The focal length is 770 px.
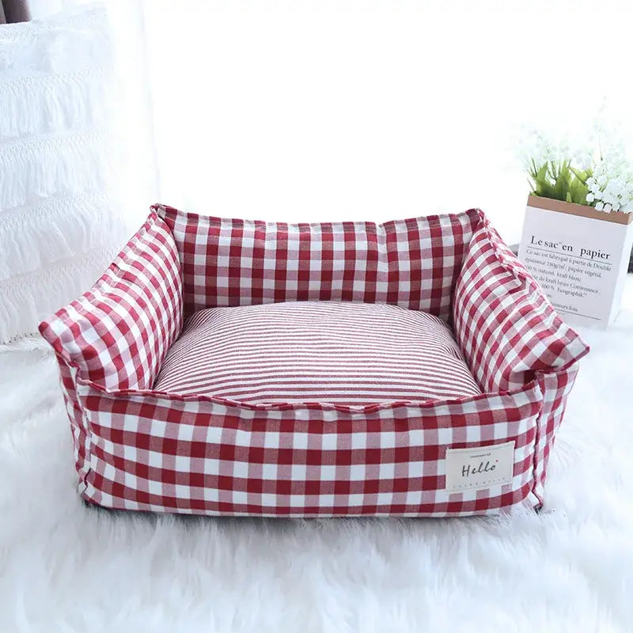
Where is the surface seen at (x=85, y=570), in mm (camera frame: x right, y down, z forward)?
(-296, 325, 981)

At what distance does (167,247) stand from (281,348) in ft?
1.06

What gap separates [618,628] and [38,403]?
0.96 metres

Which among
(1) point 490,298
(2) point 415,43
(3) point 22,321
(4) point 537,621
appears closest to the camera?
(4) point 537,621

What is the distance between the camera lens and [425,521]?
3.50ft

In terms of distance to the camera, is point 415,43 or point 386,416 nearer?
point 386,416

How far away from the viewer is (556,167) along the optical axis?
5.46ft

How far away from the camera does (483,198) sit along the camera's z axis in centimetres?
204

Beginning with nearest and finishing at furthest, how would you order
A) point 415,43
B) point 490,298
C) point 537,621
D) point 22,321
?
point 537,621, point 490,298, point 22,321, point 415,43

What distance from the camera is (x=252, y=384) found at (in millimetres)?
1099

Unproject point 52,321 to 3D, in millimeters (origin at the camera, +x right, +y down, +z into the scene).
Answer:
(-338, 7, 985)

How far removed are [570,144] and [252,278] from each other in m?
0.73

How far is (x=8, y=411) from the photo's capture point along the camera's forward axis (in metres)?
1.31

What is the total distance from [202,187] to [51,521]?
43.3 inches

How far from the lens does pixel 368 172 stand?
1.97 meters

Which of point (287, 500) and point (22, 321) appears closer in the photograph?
point (287, 500)

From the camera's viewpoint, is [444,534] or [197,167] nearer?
[444,534]

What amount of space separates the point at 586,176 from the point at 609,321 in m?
0.32

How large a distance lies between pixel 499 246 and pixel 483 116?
700mm

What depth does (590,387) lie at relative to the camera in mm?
1427

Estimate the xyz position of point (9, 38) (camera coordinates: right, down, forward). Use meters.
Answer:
(-0.54, -0.49, 1.35)

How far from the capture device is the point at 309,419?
3.21 feet

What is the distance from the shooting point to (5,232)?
140cm
